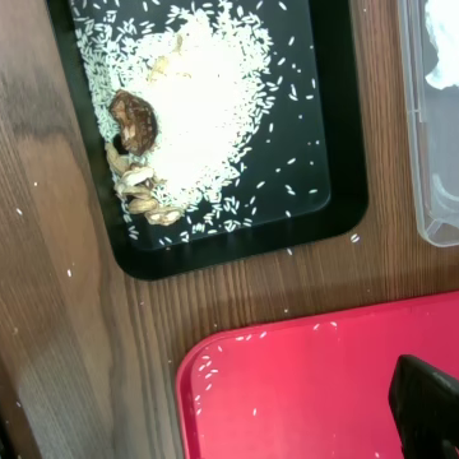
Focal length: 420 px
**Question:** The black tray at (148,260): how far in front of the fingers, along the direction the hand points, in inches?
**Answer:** 8.4 inches

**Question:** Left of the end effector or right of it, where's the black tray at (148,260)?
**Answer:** left

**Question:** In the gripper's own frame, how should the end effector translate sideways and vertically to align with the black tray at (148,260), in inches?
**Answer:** 1.4 inches left, 3.7 inches down

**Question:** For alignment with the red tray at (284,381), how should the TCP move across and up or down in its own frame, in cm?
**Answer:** 8.4 centimeters right, 21.9 centimeters down

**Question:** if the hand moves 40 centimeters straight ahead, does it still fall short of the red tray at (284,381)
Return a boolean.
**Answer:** false

